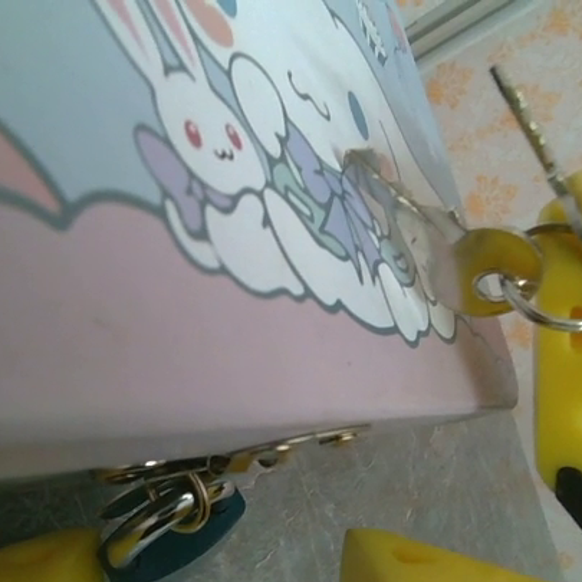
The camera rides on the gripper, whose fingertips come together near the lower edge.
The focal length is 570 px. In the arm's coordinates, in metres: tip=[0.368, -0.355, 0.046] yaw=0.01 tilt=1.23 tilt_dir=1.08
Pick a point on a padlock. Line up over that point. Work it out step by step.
Padlock: pixel (174, 536)
Spot straight below the gripper: (89, 573)
Offset right in the image ~ -0.011 m, ignoring height (the point only appears right of the landing spot because of the viewpoint)
Offset up in the image ~ 0.001 m
Image right, in the arm's axes = (cos(yaw), sin(yaw)) = (cos(0.01), sin(0.01)) = (1.000, 0.010)
Image up, in the arm's axes = (-sin(yaw), cos(yaw)) = (-0.010, 1.000)
Move = offset right * image right + offset up * image up = -0.011 * (1.000, 0.010) + 0.001 * (-0.010, 1.000) = (-0.011, 0.001) m
New position = tip + move = (0.368, -0.355) + (-0.011, 0.001) = (0.357, -0.354) m
Distance to move = sqrt((-0.011)**2 + 0.001**2) = 0.011 m
Already lined up (within 0.02 m)? 0.011 < 0.02, so yes
